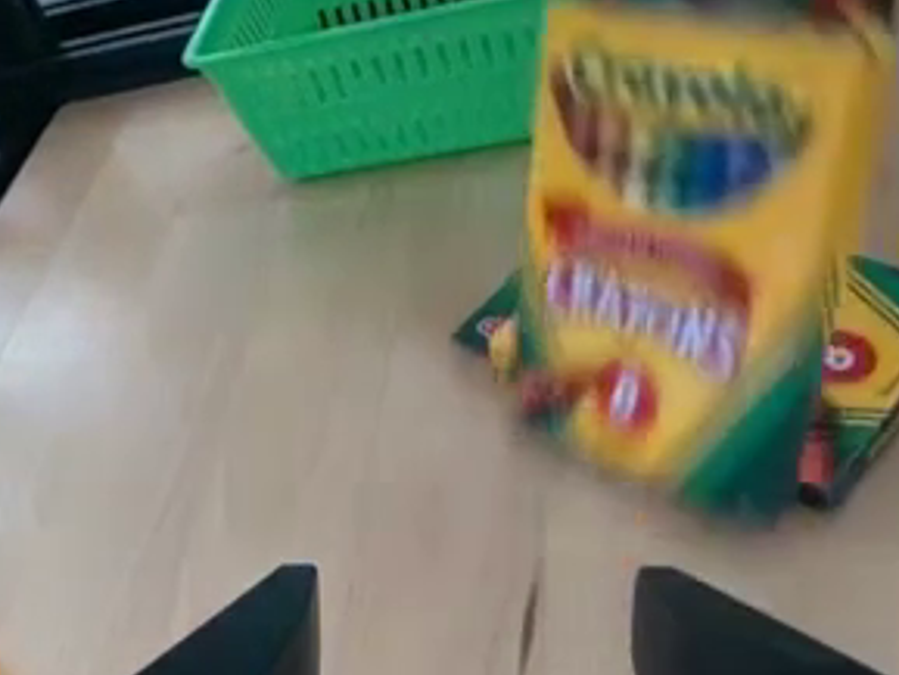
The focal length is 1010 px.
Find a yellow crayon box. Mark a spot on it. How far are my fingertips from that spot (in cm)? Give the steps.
Where the fingertips would meet: at (493, 611), depth ≈ 10.9 cm
Yellow crayon box: at (695, 228), depth ≈ 20.1 cm
Forward = object depth − fingertip depth = 20.1 − 10.9 = 9.2 cm
Right of the fingertips ≈ 4.9 cm
Down from the fingertips ≈ -6.0 cm
Straight-line distance = √(forward² + right² + down²) = √(9.2² + 4.9² + (-6.0)²) = 12.0 cm
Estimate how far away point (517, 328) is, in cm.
24.9
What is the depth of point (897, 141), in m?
0.29
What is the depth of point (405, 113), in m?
0.34
